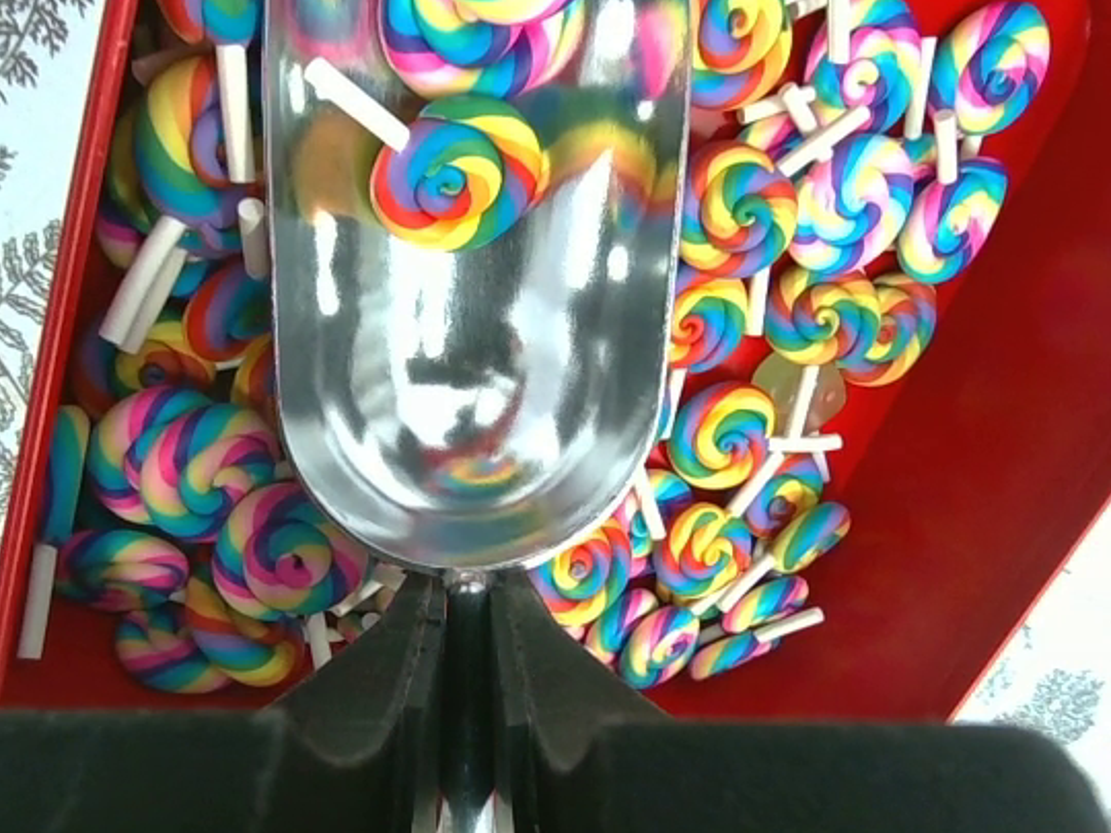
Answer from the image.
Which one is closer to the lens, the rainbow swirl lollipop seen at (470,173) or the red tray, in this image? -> The nearer one is the rainbow swirl lollipop.
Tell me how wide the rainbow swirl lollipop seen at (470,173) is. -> I'd put it at 2.5 centimeters.
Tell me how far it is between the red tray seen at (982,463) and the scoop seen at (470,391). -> Approximately 12.9 centimeters.
